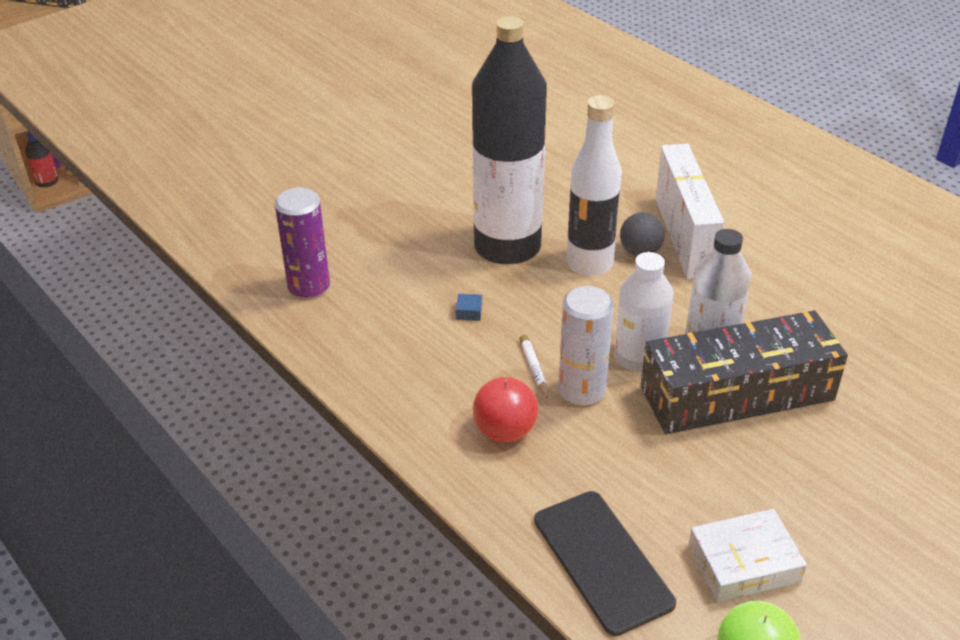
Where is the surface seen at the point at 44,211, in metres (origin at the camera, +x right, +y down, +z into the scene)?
(-1.133, -0.282, 2.944)

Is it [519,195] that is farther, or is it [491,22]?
[491,22]

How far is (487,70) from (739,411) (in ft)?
1.555

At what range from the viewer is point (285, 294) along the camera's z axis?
139.7 centimetres

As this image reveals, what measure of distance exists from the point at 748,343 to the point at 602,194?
10.05 inches

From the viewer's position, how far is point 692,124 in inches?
66.28

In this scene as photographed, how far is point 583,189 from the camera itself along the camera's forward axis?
1.339 metres

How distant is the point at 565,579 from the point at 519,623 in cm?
97.0

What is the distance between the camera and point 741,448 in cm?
120.1

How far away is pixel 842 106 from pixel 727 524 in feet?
8.194

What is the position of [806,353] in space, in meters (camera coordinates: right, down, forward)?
(0.348, 0.036, 1.207)

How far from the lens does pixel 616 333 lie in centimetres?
128.6

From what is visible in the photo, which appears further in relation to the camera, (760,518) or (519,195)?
(519,195)

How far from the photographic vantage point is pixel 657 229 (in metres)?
1.413

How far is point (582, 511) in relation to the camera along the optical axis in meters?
1.129

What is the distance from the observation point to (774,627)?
0.962 m
